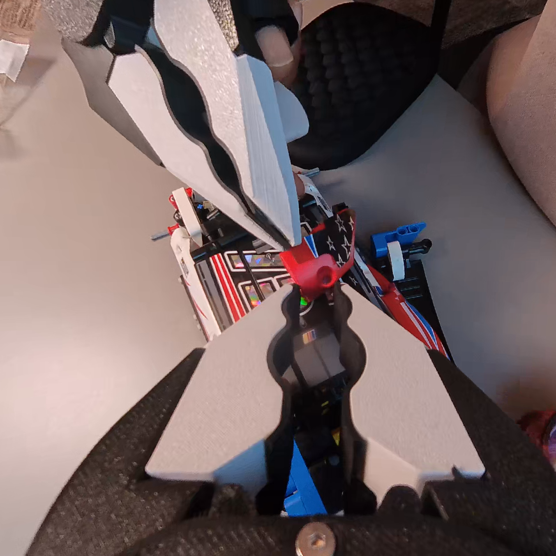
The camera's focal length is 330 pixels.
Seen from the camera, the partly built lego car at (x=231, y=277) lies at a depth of 167 mm.
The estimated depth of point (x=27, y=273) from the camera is 283 mm.
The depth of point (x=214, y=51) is 125 mm.
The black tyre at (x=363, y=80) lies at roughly 287 mm from the camera.
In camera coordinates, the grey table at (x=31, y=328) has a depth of 259 mm.
